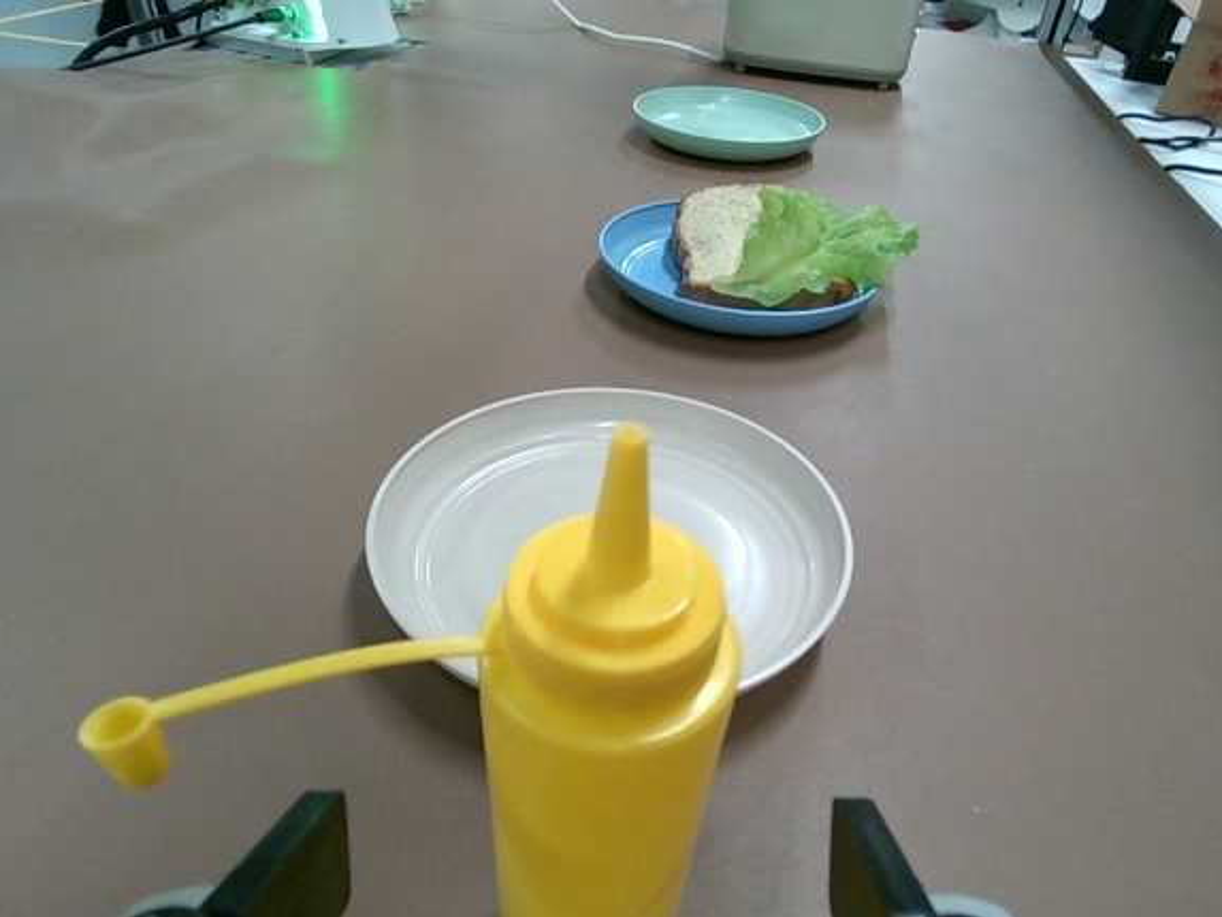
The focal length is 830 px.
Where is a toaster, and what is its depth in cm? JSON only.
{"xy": [822, 33], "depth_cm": 106.0}
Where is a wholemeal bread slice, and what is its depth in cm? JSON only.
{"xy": [715, 231], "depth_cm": 57.9}
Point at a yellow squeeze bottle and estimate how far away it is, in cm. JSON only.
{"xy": [606, 736], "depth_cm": 13.0}
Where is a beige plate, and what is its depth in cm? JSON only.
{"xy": [785, 534], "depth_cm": 36.2}
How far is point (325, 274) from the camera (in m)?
0.55
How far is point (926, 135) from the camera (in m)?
0.93
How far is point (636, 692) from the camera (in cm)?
12.7
